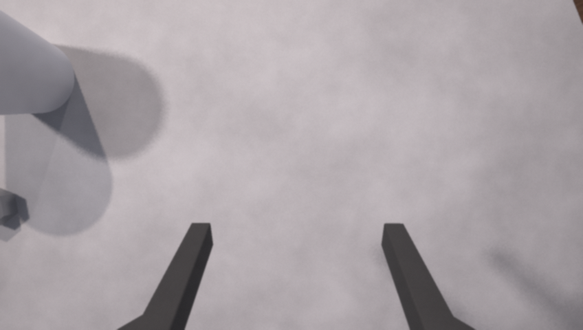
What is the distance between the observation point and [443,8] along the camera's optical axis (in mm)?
256

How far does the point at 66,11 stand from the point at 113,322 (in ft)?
0.78

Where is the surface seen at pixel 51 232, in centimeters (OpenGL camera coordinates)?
(-18.5, -5.2, -26.6)

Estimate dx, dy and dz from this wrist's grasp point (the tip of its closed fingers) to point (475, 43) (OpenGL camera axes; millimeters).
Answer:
(134, 117, -121)

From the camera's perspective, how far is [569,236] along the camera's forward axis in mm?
263

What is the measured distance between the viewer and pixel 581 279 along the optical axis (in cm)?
26.5

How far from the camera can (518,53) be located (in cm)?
25.7

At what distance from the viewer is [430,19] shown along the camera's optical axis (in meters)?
0.26

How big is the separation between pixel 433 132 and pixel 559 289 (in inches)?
6.12

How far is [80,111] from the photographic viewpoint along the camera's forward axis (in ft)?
0.86

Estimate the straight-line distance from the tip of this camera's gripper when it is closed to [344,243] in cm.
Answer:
13.9

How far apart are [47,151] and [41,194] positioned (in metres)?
0.03

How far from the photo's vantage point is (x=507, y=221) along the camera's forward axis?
263mm

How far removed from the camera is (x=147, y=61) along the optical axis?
0.26m

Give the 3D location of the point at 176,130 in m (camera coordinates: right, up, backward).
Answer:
(-0.087, 0.026, -0.262)

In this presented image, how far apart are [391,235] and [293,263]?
6.01 inches

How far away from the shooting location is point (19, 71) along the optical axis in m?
0.20

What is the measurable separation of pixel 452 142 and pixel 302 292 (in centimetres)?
16.1

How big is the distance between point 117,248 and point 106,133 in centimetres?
8.9

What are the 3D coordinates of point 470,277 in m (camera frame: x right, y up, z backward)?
(0.137, -0.086, -0.266)

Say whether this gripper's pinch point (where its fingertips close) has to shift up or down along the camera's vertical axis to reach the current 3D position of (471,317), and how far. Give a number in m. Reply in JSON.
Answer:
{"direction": "down", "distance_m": 0.091}
